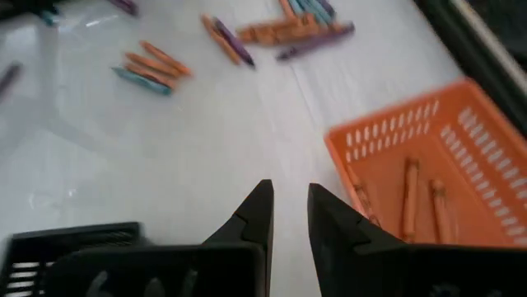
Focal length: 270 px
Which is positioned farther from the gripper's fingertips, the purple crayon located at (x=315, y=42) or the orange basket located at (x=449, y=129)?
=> The purple crayon.
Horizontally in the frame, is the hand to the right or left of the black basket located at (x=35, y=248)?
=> Right.
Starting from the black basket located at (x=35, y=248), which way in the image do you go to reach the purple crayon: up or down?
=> Up.
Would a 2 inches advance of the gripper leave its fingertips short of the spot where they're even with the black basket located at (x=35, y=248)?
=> Yes.
